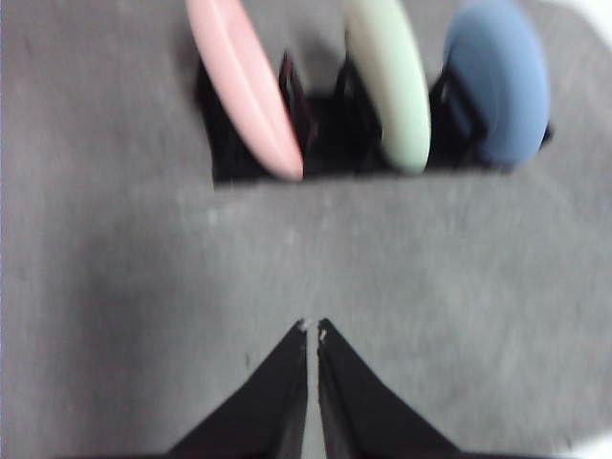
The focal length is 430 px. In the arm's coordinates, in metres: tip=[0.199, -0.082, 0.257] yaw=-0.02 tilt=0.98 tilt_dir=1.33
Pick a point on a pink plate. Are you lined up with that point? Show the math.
Pink plate: pixel (236, 62)
Spot straight below the gripper: (212, 445)
Gap right in the picture ≈ -0.030 m (measured parallel to the ground, though from here the point appears right of the landing spot)
Gap up in the picture ≈ 0.209 m
Picture right, in the arm's axes = (cos(yaw), sin(yaw)) = (cos(-0.02), sin(-0.02)) = (1.000, -0.020)
Picture up, in the arm's axes = (-sin(yaw), cos(yaw)) = (0.020, 1.000)
Move = gap right × picture right + gap up × picture up = -0.030 × (1.000, -0.020) + 0.209 × (0.020, 1.000) = (-0.026, 0.210) m
Target = tip + move = (0.199, -0.082) + (-0.026, 0.210) = (0.173, 0.128) m
Distance to move = √((-0.026)² + 0.210²) = 0.212 m
Lined up (within 0.02 m)? 0.212 ≥ 0.02, so no
